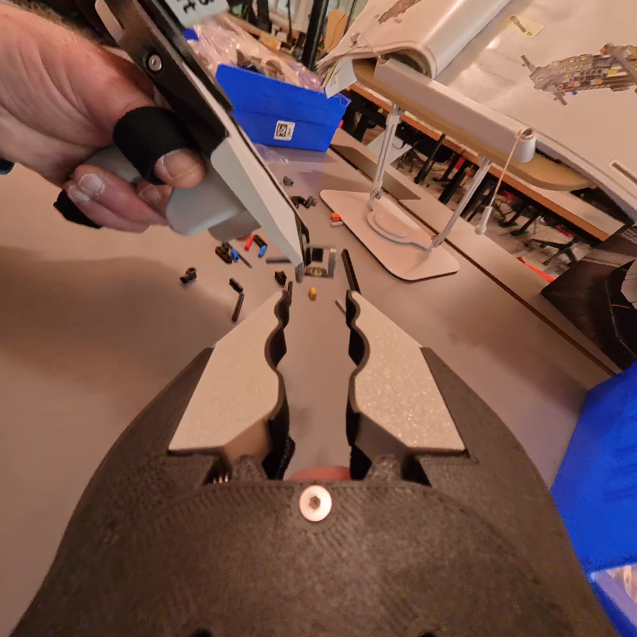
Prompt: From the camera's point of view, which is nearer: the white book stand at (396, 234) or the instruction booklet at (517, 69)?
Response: The instruction booklet.

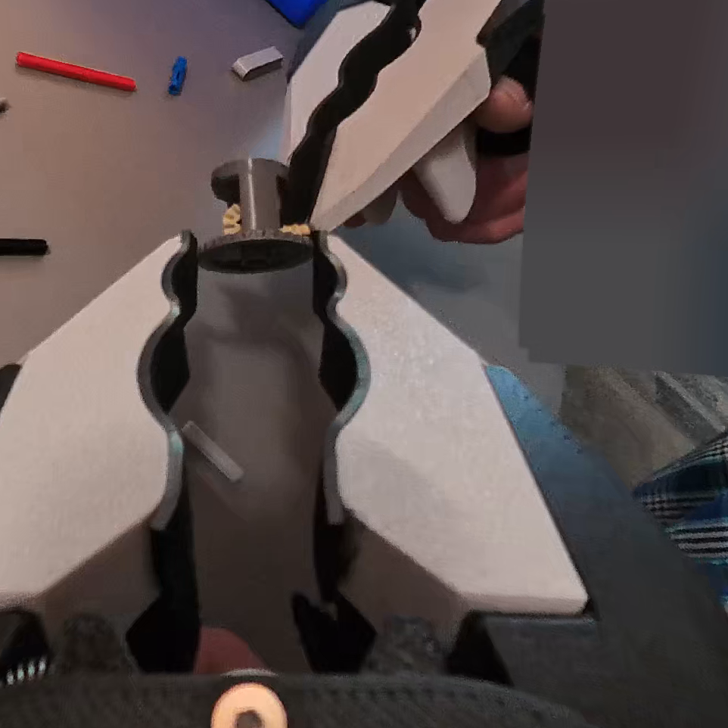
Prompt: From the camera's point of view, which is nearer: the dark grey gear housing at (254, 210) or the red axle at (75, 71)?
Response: The dark grey gear housing.

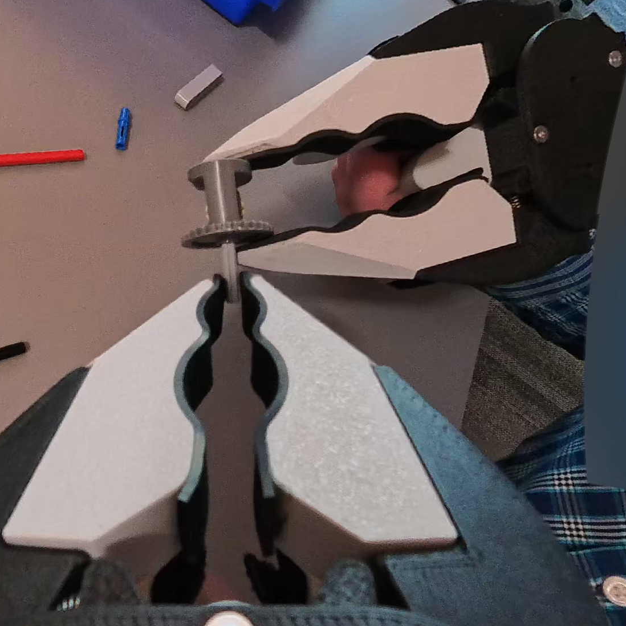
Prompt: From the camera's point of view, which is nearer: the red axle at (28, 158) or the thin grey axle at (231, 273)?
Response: The thin grey axle.

